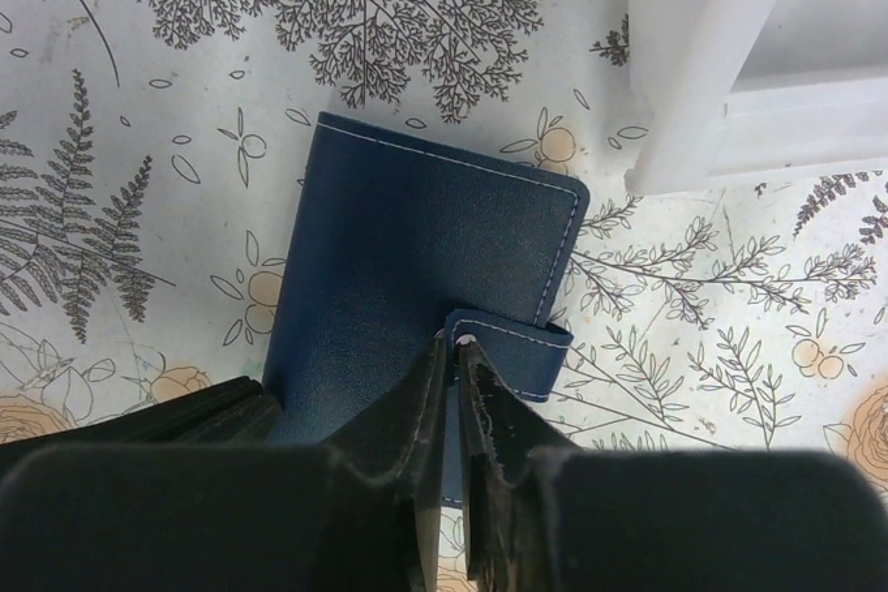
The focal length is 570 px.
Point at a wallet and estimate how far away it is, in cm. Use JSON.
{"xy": [436, 227], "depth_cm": 15.0}
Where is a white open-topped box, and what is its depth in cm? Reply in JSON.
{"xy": [846, 28], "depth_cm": 15.4}
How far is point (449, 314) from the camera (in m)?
0.15
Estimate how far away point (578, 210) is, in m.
0.15
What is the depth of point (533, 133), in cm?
16.0
